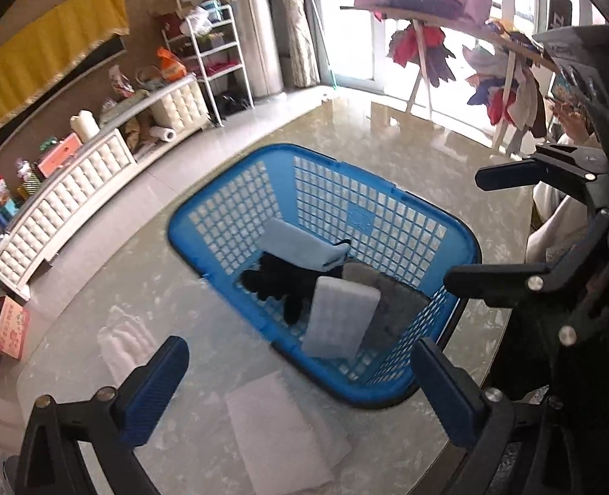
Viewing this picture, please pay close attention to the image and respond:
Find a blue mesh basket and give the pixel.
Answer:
[384, 214]

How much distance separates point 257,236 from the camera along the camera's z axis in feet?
1.108

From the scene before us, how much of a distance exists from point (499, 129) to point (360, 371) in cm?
87.5

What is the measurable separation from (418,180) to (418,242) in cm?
22.4

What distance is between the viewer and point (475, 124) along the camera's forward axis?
4.941ft

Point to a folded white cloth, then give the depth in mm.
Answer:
[276, 438], 215 mm

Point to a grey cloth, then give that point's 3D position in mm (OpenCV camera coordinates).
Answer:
(399, 308), at (97, 61, 251)

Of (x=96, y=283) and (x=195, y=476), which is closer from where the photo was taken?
(x=195, y=476)

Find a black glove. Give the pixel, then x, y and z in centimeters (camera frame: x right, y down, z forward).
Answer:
(277, 280), at (-3.0, 3.6, 28.7)

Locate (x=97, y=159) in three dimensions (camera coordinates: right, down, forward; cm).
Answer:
(-109.9, -49.0, 102.5)

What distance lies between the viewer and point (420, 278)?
0.273 meters

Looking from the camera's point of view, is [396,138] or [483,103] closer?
[396,138]

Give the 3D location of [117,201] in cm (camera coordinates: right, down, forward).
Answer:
(-105.9, -27.5, 120.3)

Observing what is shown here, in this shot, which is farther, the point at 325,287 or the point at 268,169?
the point at 268,169

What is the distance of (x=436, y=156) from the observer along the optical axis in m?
0.462

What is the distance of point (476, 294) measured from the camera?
0.345ft

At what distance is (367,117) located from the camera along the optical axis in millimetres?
574

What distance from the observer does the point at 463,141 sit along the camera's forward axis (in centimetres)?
49.8

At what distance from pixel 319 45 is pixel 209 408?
7.264ft

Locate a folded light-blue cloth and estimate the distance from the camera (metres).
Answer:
[298,246], 0.288 metres

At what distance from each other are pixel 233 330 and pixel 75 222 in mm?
1422

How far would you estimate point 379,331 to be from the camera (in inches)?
10.21
